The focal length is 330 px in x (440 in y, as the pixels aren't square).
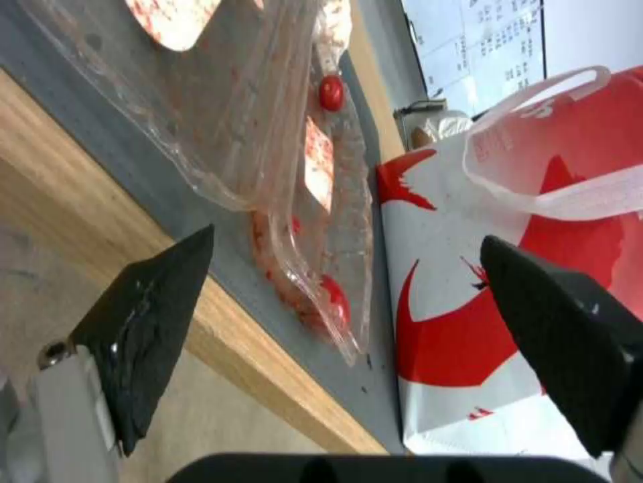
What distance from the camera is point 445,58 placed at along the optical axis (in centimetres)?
301.4

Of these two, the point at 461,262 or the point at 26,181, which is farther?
the point at 461,262

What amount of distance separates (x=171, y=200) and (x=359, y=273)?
0.121 meters

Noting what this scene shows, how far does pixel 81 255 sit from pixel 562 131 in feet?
1.158

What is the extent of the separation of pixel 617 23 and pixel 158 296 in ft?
11.315

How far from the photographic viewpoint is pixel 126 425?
0.071 meters

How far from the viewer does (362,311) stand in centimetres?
19.8

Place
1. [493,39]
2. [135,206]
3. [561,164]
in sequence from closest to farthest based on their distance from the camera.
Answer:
[135,206], [561,164], [493,39]

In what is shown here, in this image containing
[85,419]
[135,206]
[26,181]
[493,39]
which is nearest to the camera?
[85,419]

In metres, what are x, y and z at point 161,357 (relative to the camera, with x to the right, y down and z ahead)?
(-0.042, 0.024, 0.086)

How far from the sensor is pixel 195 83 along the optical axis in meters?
0.146

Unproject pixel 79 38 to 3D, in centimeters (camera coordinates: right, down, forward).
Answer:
(-7.6, -4.7, 10.2)

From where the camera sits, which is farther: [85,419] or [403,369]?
[403,369]

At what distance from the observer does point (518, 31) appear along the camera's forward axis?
2.624 metres

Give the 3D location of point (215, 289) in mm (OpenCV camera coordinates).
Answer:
(-43, 15, 134)

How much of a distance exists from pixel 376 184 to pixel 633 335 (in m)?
0.387

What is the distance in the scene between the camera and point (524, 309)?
0.097 meters

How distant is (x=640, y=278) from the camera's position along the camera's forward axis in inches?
9.32

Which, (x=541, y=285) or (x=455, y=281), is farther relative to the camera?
(x=455, y=281)

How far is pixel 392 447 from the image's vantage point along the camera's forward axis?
0.282m

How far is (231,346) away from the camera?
13.7cm

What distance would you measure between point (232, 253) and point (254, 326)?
2.7 cm

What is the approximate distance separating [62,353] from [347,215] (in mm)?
181
